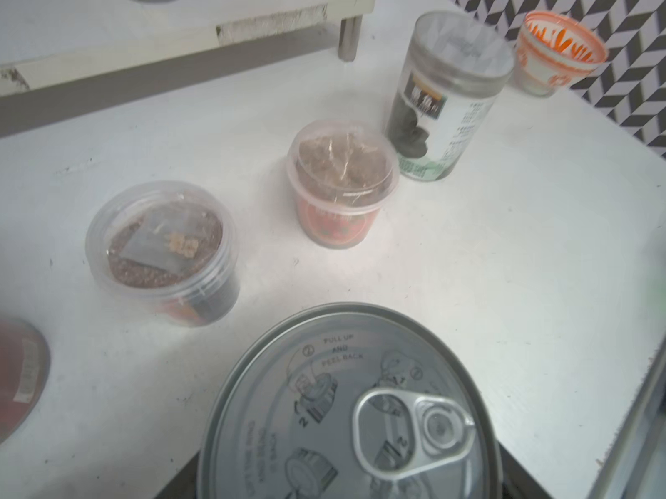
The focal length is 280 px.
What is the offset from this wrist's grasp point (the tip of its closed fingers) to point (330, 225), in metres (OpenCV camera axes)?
(-0.003, -0.072, 0.117)

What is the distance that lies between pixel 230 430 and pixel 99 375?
0.151 meters

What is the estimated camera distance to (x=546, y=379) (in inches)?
8.16

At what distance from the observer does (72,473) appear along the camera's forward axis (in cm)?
14.5

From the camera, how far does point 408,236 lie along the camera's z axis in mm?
254

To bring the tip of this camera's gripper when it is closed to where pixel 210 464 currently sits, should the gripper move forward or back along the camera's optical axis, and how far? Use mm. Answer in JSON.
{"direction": "back", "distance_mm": 24}

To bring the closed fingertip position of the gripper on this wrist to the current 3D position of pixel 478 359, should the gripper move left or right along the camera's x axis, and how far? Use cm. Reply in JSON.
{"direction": "right", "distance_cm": 10.9}

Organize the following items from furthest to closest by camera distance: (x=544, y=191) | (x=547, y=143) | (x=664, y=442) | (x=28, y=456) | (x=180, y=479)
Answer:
1. (x=547, y=143)
2. (x=544, y=191)
3. (x=664, y=442)
4. (x=28, y=456)
5. (x=180, y=479)

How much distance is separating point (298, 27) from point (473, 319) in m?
0.301

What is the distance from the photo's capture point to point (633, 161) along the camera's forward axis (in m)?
0.368

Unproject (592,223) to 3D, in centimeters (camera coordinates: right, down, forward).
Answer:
(28.0, -2.6, 29.9)

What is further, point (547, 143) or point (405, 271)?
point (547, 143)

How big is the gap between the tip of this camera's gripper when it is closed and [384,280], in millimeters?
146

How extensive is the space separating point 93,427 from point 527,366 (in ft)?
0.961

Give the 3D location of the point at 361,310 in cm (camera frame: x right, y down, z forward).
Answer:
(1.0, 2.1, 9.7)

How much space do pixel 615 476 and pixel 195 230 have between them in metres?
0.316

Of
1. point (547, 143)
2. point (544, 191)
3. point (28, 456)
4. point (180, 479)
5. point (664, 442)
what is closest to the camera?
point (180, 479)

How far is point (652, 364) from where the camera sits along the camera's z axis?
22.6 cm

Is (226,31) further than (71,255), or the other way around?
(226,31)

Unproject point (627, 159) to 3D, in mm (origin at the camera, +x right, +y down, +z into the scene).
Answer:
(388, -112, 368)

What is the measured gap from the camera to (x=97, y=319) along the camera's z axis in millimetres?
183

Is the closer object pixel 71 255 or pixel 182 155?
pixel 71 255

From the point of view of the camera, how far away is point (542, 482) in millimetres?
173

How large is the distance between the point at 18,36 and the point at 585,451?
1.528ft

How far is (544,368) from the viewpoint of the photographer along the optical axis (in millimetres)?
212

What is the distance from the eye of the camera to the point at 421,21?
230 mm

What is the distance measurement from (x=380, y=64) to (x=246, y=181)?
0.257m
